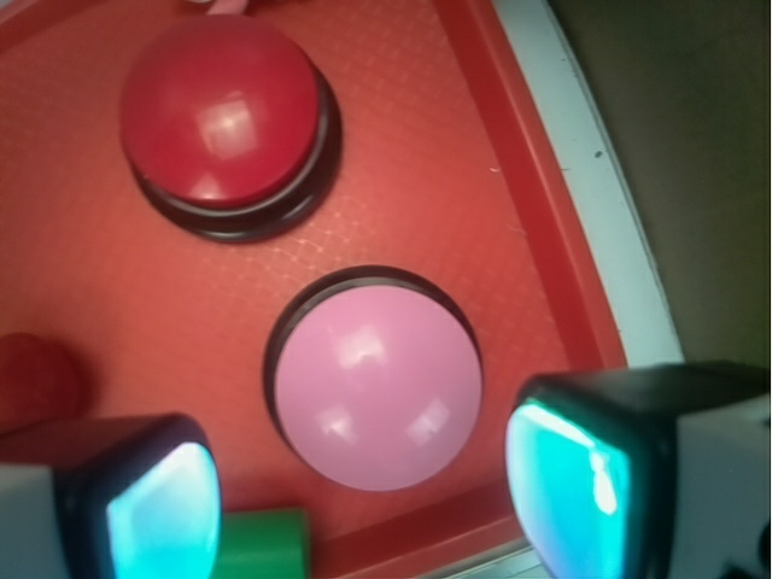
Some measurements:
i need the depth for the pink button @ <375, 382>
Roughly 0.133 m.
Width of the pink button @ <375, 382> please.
Roughly 0.077 m.
